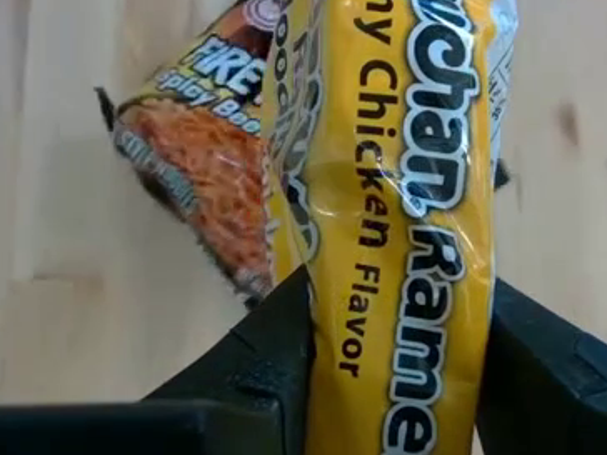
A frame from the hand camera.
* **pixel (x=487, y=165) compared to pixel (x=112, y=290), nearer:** Pixel (x=487, y=165).
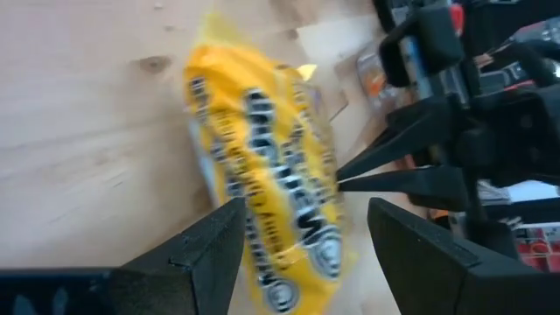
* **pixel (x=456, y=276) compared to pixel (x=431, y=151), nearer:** Pixel (x=456, y=276).
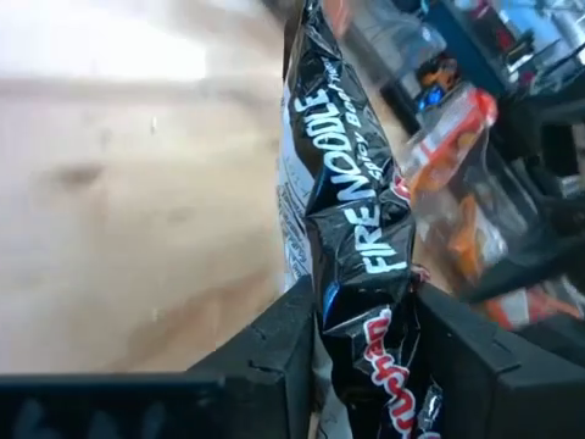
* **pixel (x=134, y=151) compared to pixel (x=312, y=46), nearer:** Pixel (x=312, y=46).
